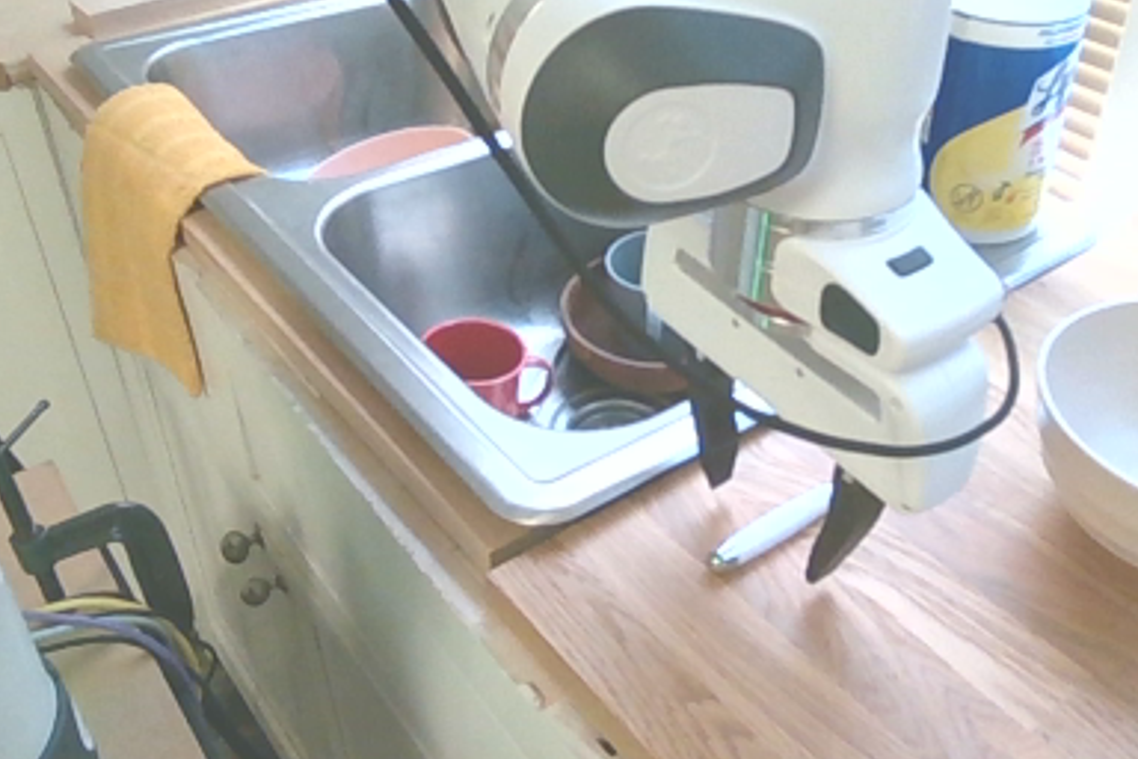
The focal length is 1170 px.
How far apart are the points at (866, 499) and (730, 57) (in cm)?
24.5
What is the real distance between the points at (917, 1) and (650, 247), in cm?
21.8
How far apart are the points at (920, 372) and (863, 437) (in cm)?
5.1
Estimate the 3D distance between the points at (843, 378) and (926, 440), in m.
0.052
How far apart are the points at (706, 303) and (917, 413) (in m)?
0.141
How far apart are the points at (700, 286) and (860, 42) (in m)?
0.182
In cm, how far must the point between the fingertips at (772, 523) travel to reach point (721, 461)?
4.3
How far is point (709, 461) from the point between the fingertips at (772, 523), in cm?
4.7
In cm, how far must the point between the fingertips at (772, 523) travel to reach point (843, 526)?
7.9
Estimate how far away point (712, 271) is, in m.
0.564
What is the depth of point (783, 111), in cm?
40.6
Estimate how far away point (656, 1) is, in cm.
38.9
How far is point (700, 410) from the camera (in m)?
0.629
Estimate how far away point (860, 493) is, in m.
0.538
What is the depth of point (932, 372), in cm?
46.7
